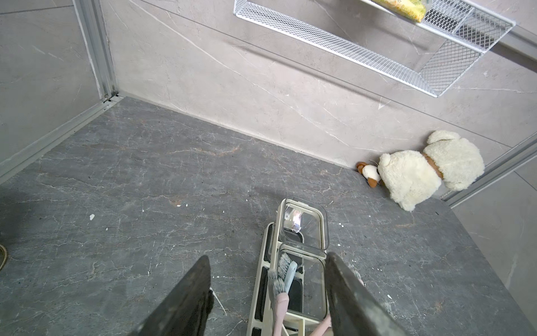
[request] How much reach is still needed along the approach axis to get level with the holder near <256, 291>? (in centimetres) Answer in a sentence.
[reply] The gripper's remaining advance to be level with the holder near <256, 291> is 11.7 centimetres.
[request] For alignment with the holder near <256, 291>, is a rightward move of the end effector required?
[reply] no
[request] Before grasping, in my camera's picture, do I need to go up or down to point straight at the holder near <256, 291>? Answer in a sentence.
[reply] For the fingers to point right at the holder near <256, 291>, the wrist-cam view says move down.
